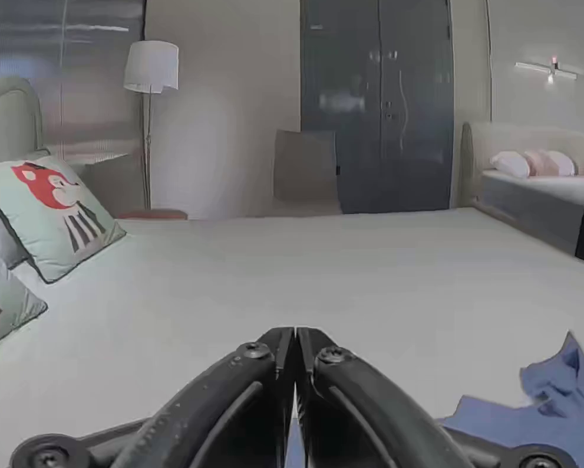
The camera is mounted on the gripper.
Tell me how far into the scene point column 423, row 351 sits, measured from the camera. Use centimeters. About 51.1 centimeters from the camera.
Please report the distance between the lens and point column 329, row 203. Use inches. 74.5 inches from the camera.
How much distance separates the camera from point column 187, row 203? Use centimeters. Roughly 281.7 centimeters.
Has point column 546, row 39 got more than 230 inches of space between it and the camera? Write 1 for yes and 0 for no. 0
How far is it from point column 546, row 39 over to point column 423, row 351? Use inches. My estimate is 153.7 inches.
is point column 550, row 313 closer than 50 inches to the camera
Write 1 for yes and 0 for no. 1
